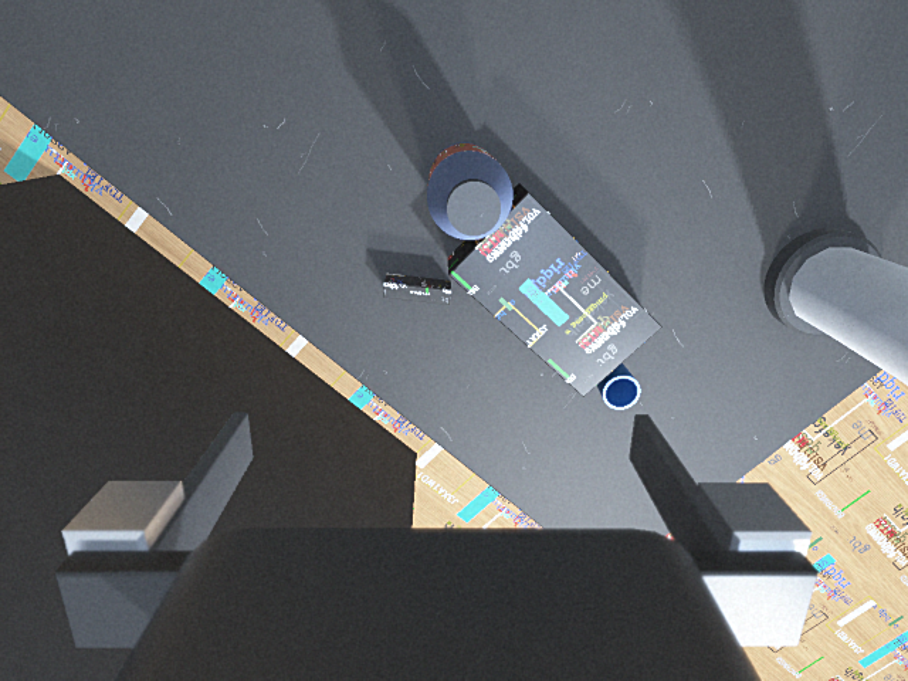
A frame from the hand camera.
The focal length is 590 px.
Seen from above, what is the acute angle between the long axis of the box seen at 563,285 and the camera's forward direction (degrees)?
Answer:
~43 degrees
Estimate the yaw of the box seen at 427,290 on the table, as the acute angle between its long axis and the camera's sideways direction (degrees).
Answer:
~7 degrees
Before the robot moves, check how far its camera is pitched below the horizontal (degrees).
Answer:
~68 degrees
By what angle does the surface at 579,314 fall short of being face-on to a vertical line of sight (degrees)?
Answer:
~0 degrees
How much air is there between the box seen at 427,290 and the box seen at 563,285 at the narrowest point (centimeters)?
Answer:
~1.2 centimetres
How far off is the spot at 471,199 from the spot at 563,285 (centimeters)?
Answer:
~14.6 centimetres
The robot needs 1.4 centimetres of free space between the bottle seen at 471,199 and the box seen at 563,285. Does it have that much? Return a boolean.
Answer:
False
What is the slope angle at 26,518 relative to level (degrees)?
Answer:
~90 degrees
